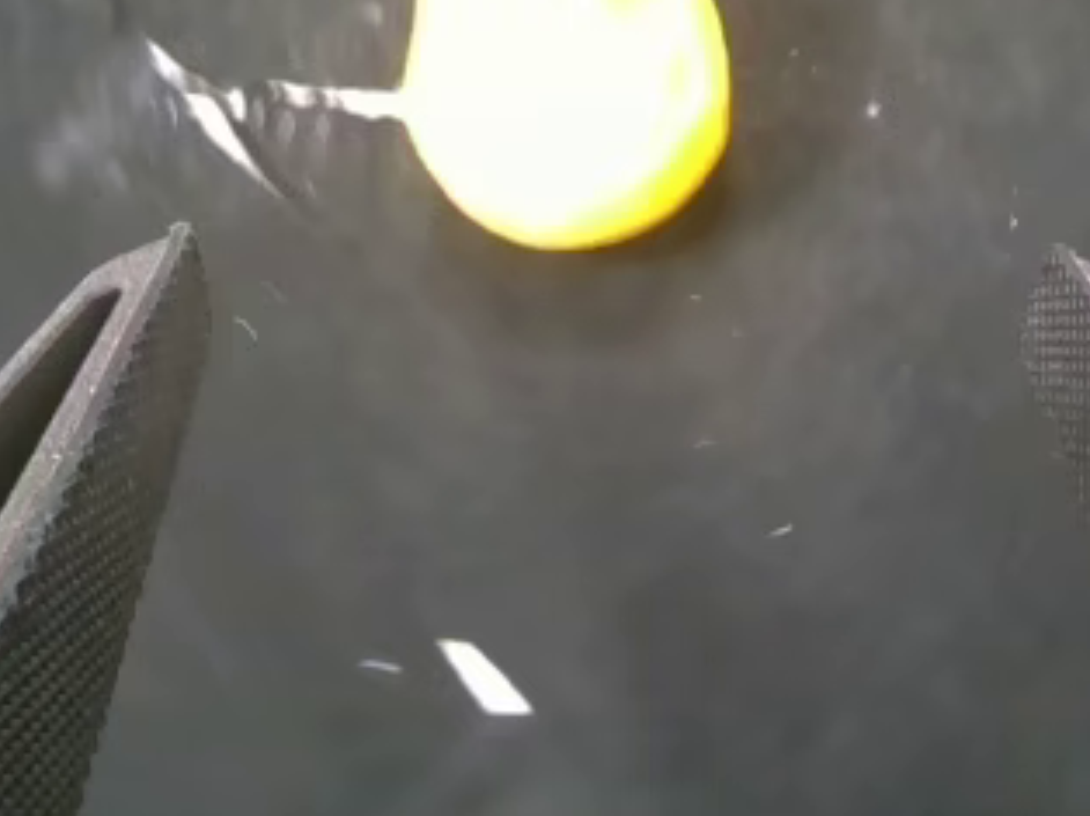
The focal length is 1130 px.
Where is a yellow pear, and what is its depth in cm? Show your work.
Pixel: (564, 95)
Edges: (414, 32), (720, 32)
Apparent size = 720 - 414 = 306 px
Physical size ~ 5.9 cm
Depth = focal length * physical size / apparent size = 1130 * 5.9 / 306 = 21.8 cm
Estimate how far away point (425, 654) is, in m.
0.25
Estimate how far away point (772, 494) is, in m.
0.24
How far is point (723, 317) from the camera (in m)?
0.25
